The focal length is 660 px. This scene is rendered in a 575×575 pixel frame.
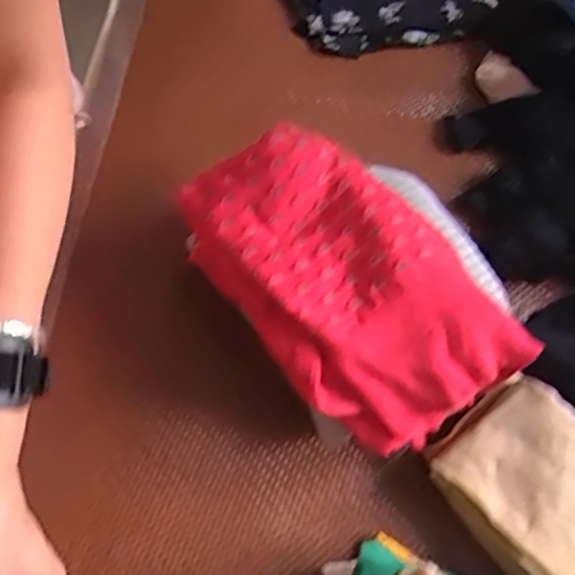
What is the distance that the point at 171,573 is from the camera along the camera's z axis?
585 mm

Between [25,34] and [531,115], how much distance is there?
61.4cm

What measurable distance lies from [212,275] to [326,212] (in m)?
0.12

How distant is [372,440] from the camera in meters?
0.56

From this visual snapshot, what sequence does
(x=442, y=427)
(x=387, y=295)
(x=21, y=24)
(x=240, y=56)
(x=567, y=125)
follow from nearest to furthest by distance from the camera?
1. (x=21, y=24)
2. (x=387, y=295)
3. (x=442, y=427)
4. (x=567, y=125)
5. (x=240, y=56)

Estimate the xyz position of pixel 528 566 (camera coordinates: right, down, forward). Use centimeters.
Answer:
(19.4, 22.6, 56.7)

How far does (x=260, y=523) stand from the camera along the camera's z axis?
611 millimetres

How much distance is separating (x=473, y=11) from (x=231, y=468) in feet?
1.94

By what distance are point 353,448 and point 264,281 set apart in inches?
7.48

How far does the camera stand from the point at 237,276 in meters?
0.59

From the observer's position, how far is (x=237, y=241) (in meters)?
0.59

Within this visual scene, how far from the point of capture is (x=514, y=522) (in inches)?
22.59

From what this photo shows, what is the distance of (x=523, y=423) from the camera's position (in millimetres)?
613

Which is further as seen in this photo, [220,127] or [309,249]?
[220,127]

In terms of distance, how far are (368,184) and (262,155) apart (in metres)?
0.10

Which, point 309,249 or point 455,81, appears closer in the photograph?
point 309,249

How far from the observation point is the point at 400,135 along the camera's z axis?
30.66 inches

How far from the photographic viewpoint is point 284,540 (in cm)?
60.7

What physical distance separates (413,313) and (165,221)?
1.058 ft

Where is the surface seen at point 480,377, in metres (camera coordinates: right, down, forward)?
(0.156, 0.072, 0.560)

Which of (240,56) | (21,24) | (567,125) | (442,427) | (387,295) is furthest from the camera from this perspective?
(240,56)

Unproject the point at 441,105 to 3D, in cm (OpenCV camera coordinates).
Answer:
(18.0, -21.5, 79.3)

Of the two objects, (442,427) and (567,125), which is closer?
(442,427)
